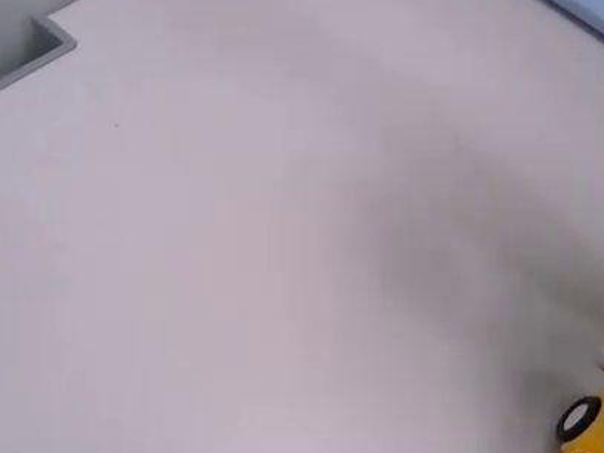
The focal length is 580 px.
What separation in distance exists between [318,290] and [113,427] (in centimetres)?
12.3

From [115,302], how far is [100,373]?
3.6 cm

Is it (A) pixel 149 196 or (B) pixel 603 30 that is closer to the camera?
(A) pixel 149 196

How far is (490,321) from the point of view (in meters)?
0.323

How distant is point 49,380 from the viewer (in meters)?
0.248

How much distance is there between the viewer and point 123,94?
0.348 m

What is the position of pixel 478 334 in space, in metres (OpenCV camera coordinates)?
(0.096, 0.060, 0.317)

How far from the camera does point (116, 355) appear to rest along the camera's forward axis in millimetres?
262

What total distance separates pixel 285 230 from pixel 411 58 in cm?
18.3

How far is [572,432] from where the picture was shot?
28.2 centimetres

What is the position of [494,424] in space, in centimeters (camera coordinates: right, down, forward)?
(9.8, 10.0, 29.1)

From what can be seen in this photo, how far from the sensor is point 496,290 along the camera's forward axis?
0.336 m

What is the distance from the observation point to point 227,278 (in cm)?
29.8

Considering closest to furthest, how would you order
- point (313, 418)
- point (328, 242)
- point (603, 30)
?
1. point (313, 418)
2. point (328, 242)
3. point (603, 30)

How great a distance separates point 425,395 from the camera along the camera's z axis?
29.0cm

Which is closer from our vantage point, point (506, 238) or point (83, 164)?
point (83, 164)

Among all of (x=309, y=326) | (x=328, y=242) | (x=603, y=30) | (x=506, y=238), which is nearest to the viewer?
(x=309, y=326)

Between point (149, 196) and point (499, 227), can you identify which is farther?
point (499, 227)

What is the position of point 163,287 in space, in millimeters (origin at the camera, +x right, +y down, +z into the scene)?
(-69, 31, 287)

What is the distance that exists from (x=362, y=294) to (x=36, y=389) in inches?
6.63

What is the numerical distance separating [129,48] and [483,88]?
245 mm

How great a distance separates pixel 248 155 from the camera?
34.5 cm

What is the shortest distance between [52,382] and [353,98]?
0.255 m
